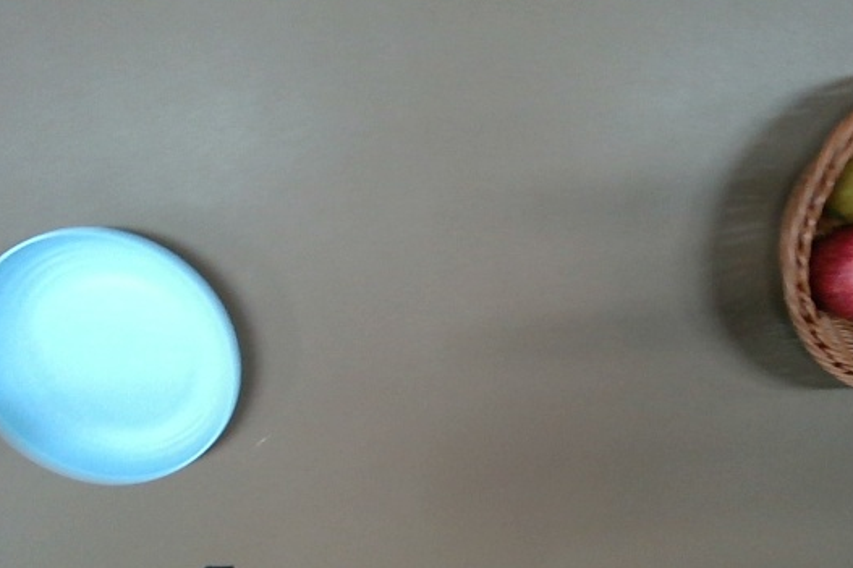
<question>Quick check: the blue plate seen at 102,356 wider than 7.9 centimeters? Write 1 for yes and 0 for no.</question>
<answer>1</answer>
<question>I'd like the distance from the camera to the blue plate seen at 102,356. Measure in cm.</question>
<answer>48.1 centimeters</answer>
